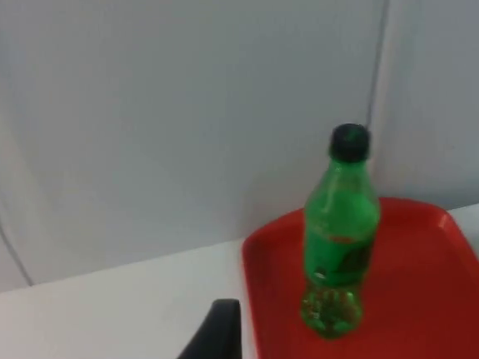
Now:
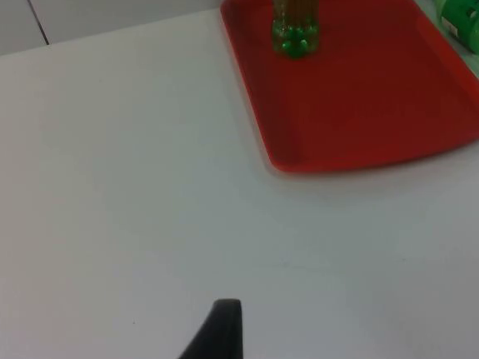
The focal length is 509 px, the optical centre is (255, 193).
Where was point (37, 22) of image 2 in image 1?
[18, 262]
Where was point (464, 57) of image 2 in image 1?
out of view
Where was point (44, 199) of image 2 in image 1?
out of view
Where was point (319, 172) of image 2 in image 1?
out of view
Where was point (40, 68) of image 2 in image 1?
[14, 322]
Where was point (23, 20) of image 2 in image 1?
[0, 261]
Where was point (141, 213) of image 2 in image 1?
out of view
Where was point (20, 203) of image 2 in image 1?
out of view
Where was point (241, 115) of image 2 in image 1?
out of view
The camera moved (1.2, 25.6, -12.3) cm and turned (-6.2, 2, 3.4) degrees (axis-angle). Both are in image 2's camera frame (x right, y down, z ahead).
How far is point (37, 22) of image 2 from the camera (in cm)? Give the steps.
Match in image 1: (18, 262)
Lens distortion: small
Without the rotation = (18, 262) rotated by (6.2, -2, -3.4) degrees = (2, 222)
Disparity in y = 222 - 22 = 200 px
Pixels from centre = 222 - 193 = 29 px
Depth = (focal length × move down - pixels from centre × move ahead) / disparity = (509 × 25.6 - 29 × (-12.3)) / 200 = (13030.4 - (-356.7)) / 200 = 13387.1 / 200 = 66.9 cm
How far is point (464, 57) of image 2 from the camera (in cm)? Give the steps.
Match in image 1: out of view, so can't triangulate
Estimated depth ≈ 63.5 cm
